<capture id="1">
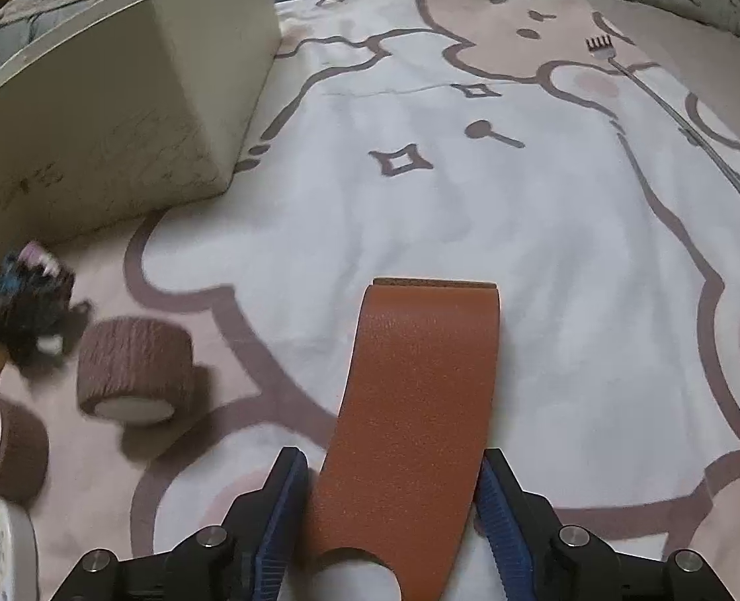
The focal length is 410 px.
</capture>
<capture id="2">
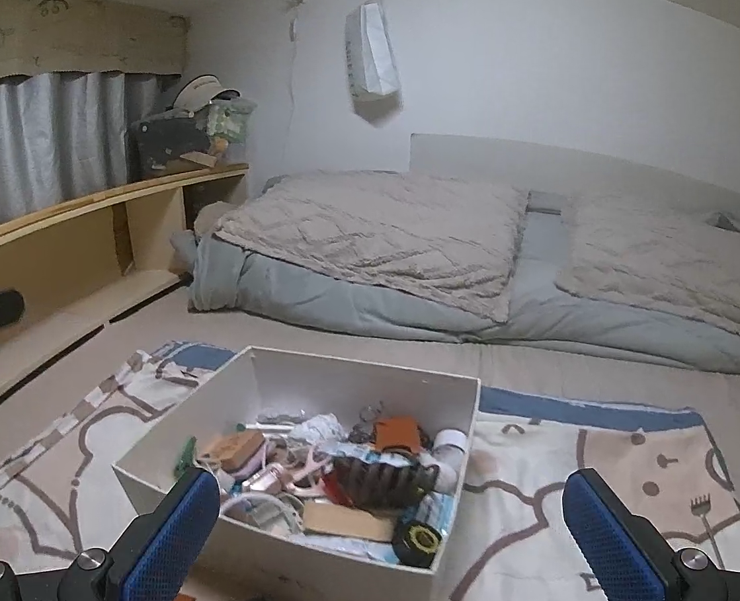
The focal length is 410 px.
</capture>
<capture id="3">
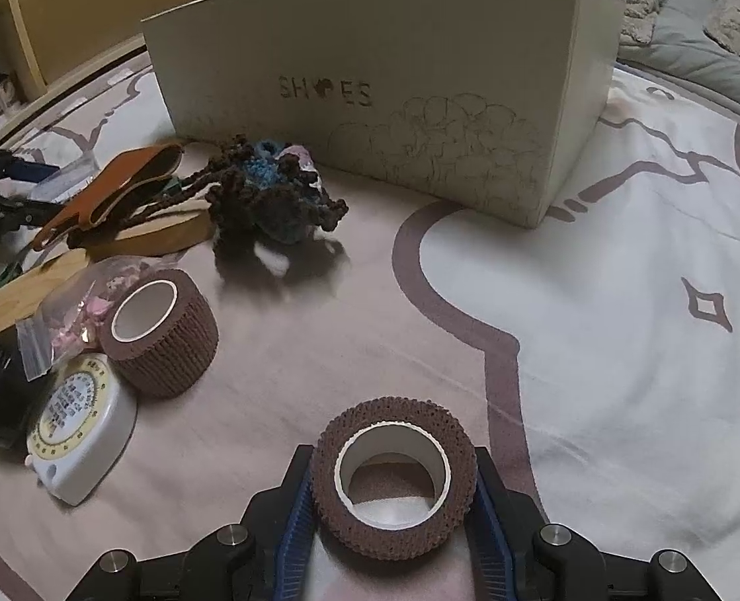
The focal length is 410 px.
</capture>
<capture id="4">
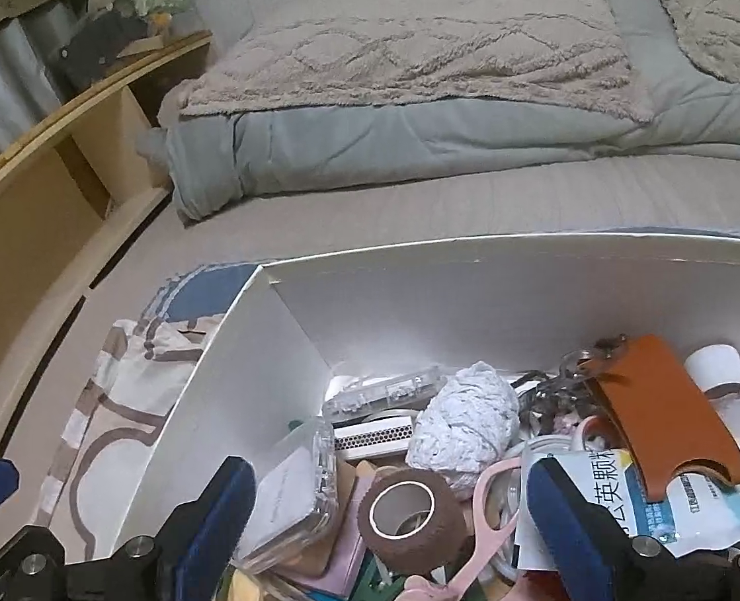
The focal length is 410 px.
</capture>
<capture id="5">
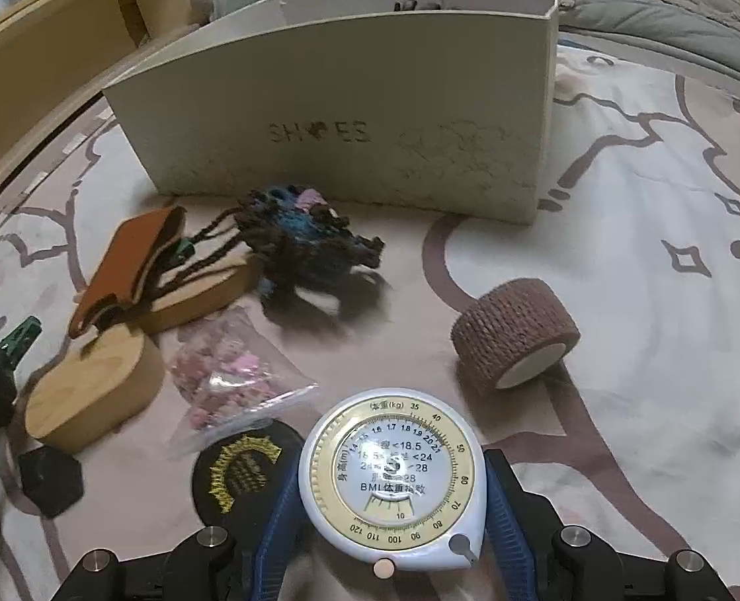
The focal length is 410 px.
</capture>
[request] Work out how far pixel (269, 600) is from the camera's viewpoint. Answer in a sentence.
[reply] The camera's distance to pixel (269, 600) comes out to 6.6 cm.
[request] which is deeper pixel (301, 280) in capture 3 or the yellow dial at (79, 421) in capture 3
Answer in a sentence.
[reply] As for pixel (301, 280) in capture 3 and the yellow dial at (79, 421) in capture 3, the farther away is pixel (301, 280) in capture 3.
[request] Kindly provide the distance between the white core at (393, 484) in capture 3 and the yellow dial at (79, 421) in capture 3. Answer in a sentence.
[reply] A straight line from the white core at (393, 484) in capture 3 to the yellow dial at (79, 421) in capture 3 would be 10.9 cm long.
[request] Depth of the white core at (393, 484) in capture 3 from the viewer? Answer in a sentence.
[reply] The white core at (393, 484) in capture 3 is at a depth of 10.8 cm.
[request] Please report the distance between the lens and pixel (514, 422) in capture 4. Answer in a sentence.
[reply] The photo places pixel (514, 422) in capture 4 at a depth of 19.3 cm.
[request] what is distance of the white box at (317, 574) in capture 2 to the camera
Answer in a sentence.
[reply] Looking through the camera, the white box at (317, 574) in capture 2 is about 24.7 cm away.
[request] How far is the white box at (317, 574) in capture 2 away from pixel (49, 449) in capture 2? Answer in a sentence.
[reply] In the real scene, the white box at (317, 574) in capture 2 and pixel (49, 449) in capture 2 are separated by 46.0 cm, point to point.
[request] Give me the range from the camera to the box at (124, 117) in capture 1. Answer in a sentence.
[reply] The camera's distance to the box at (124, 117) in capture 1 comes out to 15.6 cm.
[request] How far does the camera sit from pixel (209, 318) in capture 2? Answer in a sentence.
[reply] From the lens, pixel (209, 318) in capture 2 is about 90.3 cm away.
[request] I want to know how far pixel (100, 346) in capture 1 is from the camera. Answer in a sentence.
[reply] In camera coordinates, pixel (100, 346) in capture 1 has a depth of 11.1 cm.
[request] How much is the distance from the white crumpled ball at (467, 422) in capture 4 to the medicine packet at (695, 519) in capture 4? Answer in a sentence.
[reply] From the white crumpled ball at (467, 422) in capture 4 to the medicine packet at (695, 519) in capture 4 it is 11.6 cm.
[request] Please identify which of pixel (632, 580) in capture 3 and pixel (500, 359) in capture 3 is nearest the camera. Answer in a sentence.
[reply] Comparing pixel (632, 580) in capture 3 and pixel (500, 359) in capture 3, the smaller distance from the camera belongs to pixel (632, 580) in capture 3.
